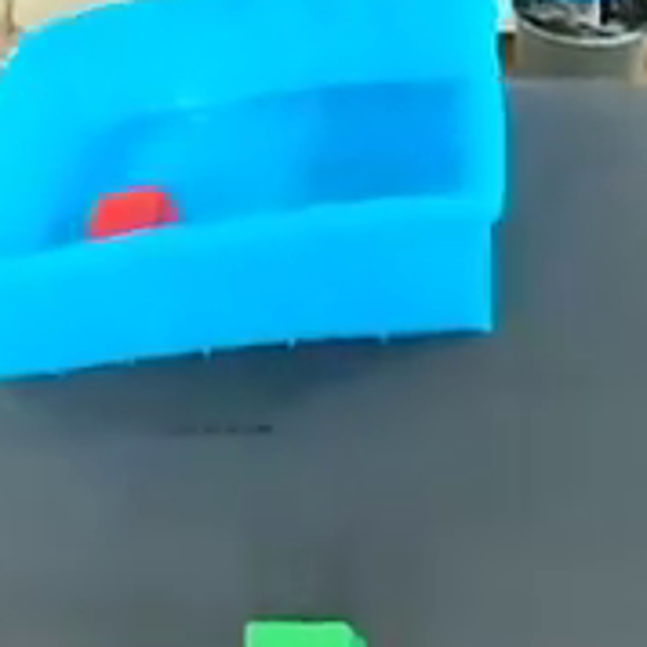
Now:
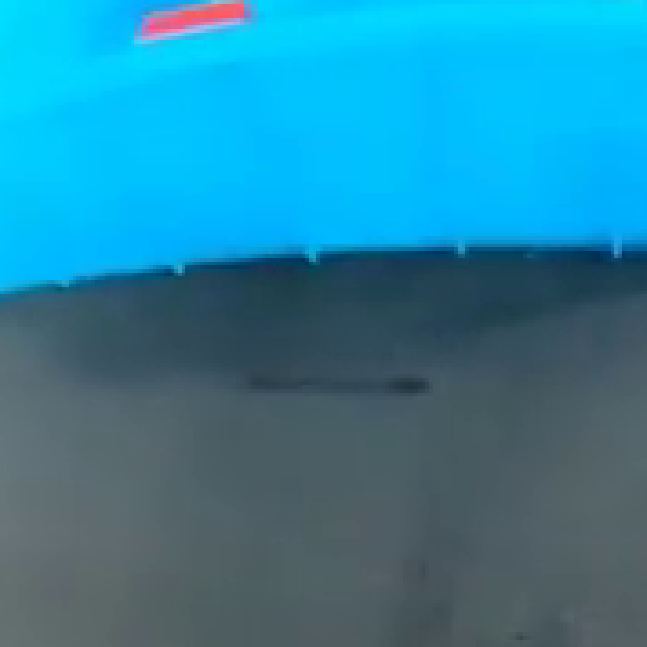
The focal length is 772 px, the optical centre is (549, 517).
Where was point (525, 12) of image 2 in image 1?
[296, 223]
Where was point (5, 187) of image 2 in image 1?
[30, 315]
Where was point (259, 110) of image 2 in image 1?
[173, 277]
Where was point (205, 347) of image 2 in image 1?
[152, 411]
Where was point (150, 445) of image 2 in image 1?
[120, 470]
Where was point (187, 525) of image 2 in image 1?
[141, 515]
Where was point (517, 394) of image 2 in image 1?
[327, 431]
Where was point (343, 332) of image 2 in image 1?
[231, 400]
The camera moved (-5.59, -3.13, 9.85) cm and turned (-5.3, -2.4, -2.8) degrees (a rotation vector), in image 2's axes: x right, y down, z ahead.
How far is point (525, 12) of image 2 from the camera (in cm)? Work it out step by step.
Match in image 1: (296, 223)
Lens distortion: too large to triangulate
Estimated depth ≈ 9.6 cm
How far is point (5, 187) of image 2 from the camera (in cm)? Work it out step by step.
Match in image 1: (30, 315)
Lens distortion: too large to triangulate
Estimated depth ≈ 11.8 cm
